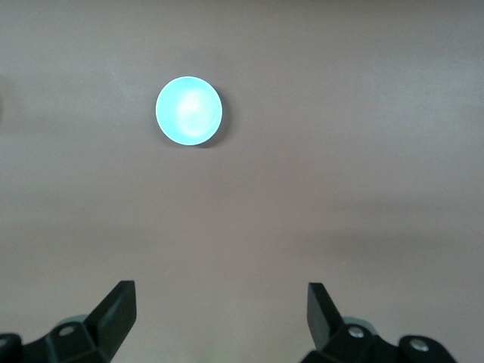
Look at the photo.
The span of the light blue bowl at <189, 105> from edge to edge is 11.9 cm.
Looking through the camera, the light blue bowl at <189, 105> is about 55.2 cm away.
